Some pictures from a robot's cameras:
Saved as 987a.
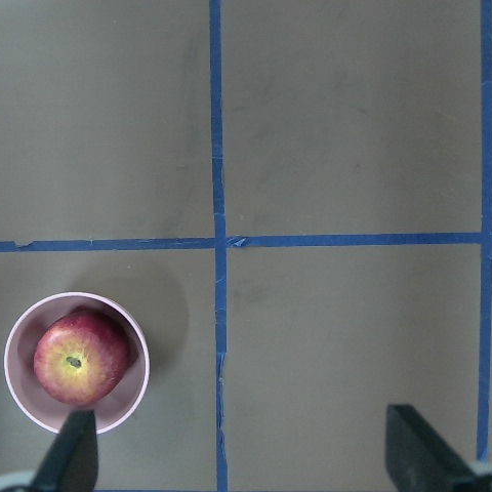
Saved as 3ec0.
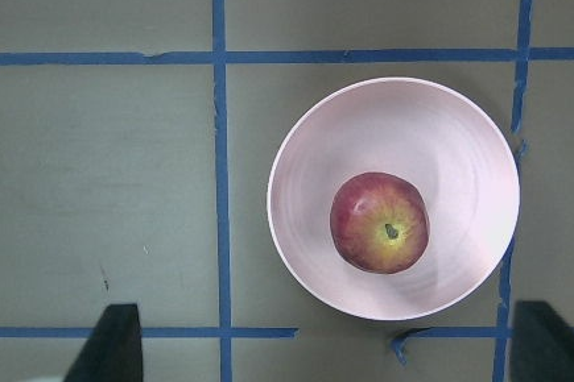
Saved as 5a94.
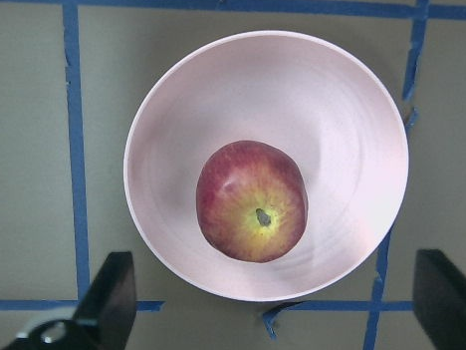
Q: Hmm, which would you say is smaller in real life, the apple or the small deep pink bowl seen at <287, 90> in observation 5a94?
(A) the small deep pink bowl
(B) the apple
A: (B)
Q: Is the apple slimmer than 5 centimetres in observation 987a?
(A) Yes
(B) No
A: (B)
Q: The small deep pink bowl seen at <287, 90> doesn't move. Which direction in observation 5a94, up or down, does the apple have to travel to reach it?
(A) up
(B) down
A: (A)
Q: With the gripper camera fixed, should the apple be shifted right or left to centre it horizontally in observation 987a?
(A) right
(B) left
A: (A)
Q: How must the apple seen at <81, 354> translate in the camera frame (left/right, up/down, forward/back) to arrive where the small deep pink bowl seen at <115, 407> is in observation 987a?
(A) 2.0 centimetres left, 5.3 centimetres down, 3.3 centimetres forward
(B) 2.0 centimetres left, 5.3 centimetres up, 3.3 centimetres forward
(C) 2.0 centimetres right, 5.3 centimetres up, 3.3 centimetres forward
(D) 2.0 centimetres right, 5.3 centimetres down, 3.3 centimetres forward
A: (D)
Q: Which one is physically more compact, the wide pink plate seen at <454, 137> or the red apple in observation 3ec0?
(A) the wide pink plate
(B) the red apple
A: (B)
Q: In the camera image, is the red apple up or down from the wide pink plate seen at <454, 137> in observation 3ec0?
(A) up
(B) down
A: (B)
